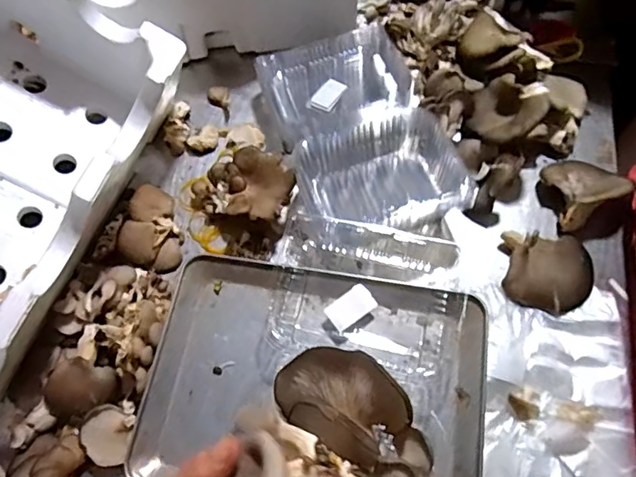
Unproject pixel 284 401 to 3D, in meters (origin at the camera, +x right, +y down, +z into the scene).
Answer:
(-0.030, 0.147, 0.482)

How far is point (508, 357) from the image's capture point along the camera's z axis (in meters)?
0.602

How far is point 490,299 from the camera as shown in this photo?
0.636m

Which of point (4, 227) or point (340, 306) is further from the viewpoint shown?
point (4, 227)

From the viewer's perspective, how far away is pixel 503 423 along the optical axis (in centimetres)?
59.2

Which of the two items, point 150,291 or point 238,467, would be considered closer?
point 238,467

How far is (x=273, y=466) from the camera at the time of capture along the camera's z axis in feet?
0.946

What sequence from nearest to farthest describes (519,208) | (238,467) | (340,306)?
(238,467) < (340,306) < (519,208)

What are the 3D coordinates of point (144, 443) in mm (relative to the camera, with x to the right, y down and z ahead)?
(-165, 196, 508)

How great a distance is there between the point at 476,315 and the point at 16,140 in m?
0.606

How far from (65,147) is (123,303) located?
0.230 metres

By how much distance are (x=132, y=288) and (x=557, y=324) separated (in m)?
0.515

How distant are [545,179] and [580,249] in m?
0.099

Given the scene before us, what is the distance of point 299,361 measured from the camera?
47.1cm

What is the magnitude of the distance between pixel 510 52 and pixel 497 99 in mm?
69

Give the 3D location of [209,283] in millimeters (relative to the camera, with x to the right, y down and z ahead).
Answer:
(-116, 49, 573)

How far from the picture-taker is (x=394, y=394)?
0.443 meters

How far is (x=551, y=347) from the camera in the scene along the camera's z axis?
61.5 centimetres

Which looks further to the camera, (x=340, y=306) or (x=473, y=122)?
(x=473, y=122)

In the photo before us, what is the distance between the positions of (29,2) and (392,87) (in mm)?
472

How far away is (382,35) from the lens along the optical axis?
74.3cm

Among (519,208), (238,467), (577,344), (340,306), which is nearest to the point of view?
(238,467)

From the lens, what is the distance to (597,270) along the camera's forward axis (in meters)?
0.659
